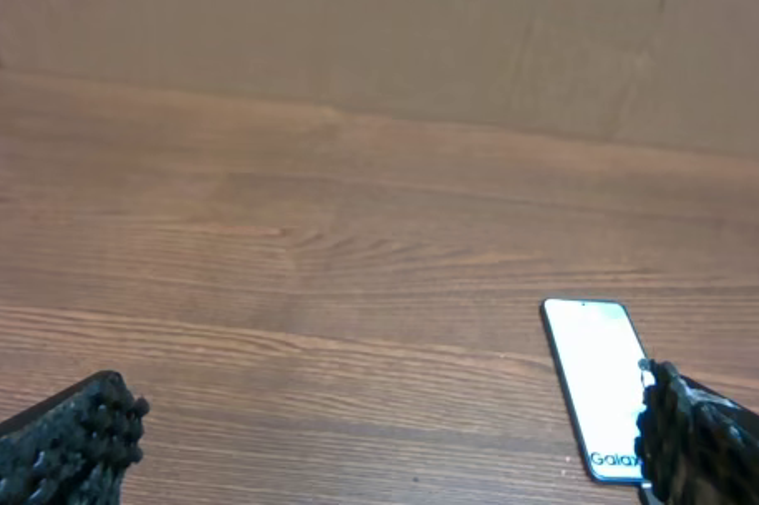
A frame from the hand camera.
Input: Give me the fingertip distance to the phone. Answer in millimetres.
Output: 389mm
